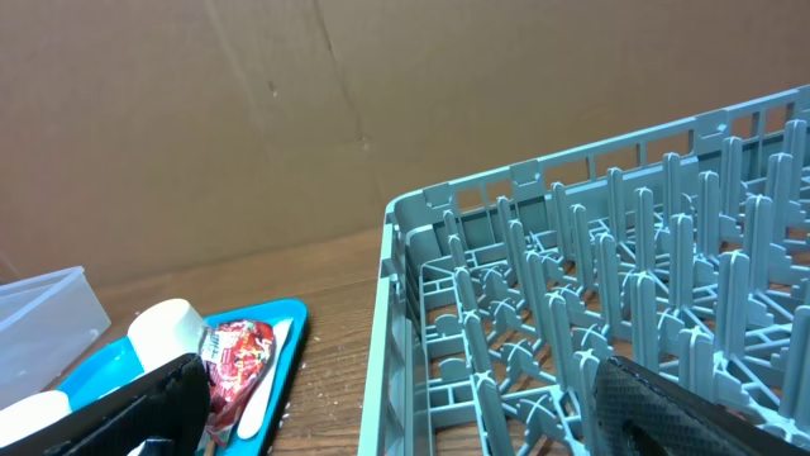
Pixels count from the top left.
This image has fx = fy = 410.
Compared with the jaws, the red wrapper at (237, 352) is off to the left.
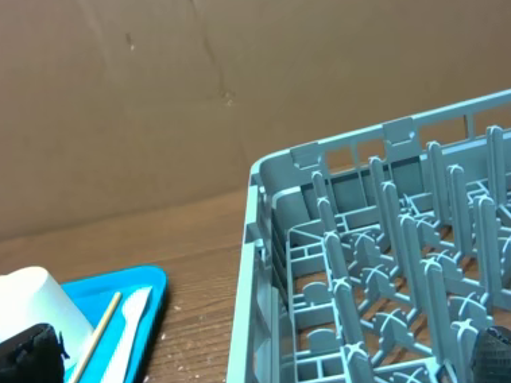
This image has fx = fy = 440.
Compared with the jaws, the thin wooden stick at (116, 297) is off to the left.
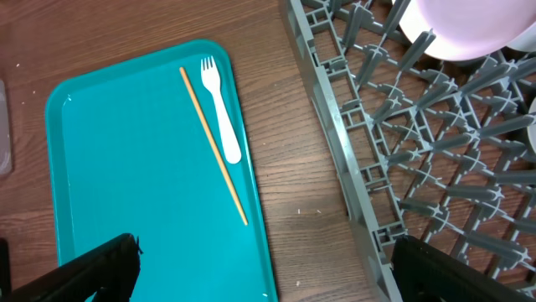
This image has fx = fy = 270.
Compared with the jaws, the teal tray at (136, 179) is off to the left.
